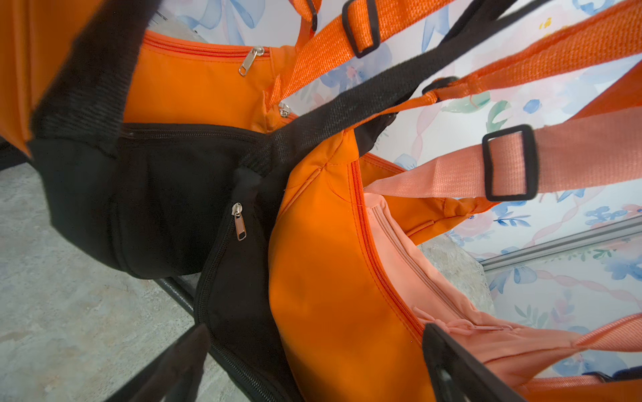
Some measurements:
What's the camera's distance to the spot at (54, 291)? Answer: Depth: 20.2 cm.
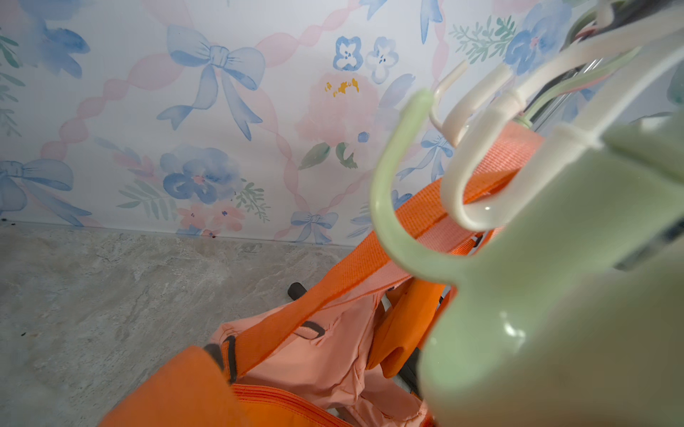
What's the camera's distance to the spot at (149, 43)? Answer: Depth: 35.5 cm.
